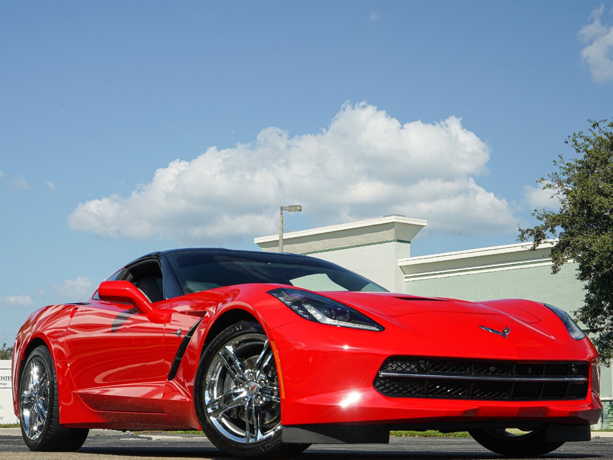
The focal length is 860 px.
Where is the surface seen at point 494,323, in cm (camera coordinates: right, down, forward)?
(101, 50, 462)

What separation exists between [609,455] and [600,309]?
20.2m

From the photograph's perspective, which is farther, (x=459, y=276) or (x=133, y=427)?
(x=459, y=276)

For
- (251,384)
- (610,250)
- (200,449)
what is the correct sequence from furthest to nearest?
1. (610,250)
2. (200,449)
3. (251,384)

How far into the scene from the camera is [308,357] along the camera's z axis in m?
4.12

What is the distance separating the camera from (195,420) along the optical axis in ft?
15.4

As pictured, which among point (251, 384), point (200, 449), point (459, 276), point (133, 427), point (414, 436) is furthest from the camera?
point (459, 276)

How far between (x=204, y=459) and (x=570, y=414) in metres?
1.97

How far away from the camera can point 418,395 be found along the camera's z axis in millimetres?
4168

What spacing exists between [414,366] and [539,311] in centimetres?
133

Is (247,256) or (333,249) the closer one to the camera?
(247,256)

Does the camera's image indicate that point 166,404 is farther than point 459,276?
No

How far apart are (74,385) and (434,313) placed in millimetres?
2755

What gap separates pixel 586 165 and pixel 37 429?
21.2 m

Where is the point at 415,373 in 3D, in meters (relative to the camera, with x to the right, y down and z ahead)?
(0.53, 0.69, 4.16)

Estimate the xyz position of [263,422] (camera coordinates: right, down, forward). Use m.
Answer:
(-0.22, 0.97, 4.34)

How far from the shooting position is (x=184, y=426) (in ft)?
15.9

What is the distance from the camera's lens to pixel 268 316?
4.33 m

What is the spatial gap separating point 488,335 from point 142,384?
213 centimetres

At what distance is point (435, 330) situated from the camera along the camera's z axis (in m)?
4.34

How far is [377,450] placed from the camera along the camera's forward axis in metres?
7.52

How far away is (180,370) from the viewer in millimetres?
4883

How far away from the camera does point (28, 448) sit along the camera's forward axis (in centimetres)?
691
